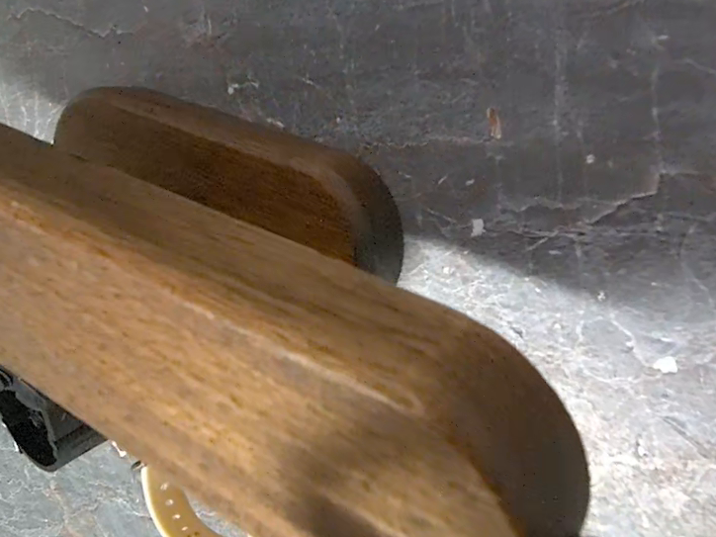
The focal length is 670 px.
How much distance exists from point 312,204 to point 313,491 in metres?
0.087

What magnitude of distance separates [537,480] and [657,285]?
80 mm

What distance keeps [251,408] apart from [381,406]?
0.083ft

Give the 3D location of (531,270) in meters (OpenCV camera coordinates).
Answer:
(0.044, 0.000, 0.167)

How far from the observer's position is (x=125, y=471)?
26.9 centimetres

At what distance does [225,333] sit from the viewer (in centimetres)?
10.5

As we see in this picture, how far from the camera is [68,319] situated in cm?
13.0

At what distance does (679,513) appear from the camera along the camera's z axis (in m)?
0.158

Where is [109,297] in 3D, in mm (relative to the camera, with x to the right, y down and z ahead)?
(-44, 4, 120)

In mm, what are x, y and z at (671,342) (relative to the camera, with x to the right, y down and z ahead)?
(72, 15, 152)

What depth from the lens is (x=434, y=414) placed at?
0.088 m

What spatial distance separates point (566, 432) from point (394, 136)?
10.3cm

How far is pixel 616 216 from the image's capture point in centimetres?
15.4

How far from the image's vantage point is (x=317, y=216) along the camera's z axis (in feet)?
0.576

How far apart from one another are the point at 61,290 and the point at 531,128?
110mm

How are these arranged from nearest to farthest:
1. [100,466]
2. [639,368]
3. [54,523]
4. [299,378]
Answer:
[299,378] < [639,368] < [100,466] < [54,523]

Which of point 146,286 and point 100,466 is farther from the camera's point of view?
point 100,466

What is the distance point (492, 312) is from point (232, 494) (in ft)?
0.279

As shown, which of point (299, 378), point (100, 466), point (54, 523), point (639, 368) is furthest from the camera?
point (54, 523)

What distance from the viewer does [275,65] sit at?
19.6 cm

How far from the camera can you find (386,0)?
0.570ft

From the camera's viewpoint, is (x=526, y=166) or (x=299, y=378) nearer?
(x=299, y=378)
